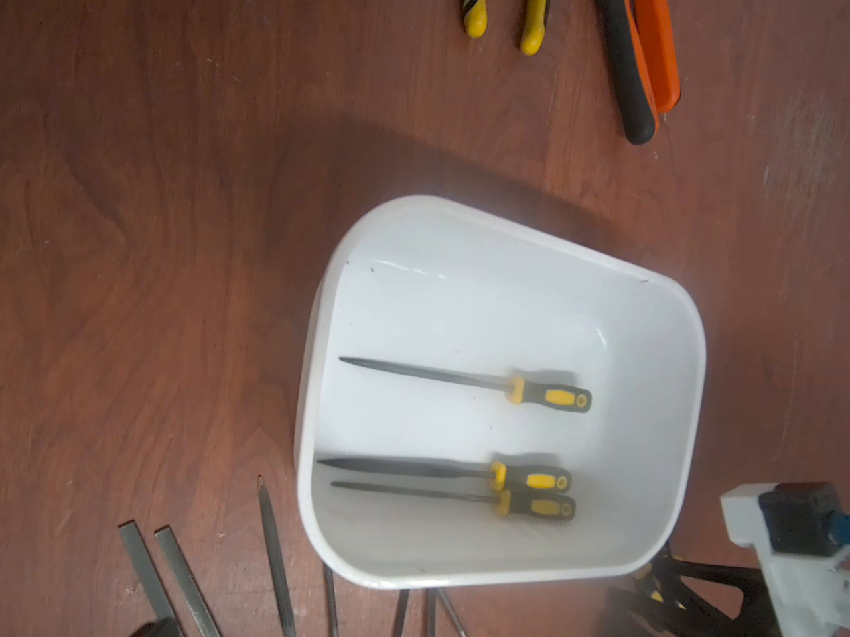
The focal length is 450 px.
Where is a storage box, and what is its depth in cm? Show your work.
Position in the image: (453, 209)
Opposite edges: (472, 585), (525, 226)
Apparent size = sqrt((525 - 472)**2 + (585 - 226)**2) = 363 px
Real size ~ 16.6 cm
Depth = focal length * real size / apparent size = 450 * 16.6 / 363 = 20.6 cm
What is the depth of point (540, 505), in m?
0.300
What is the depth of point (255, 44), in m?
0.221
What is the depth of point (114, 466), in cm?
21.2
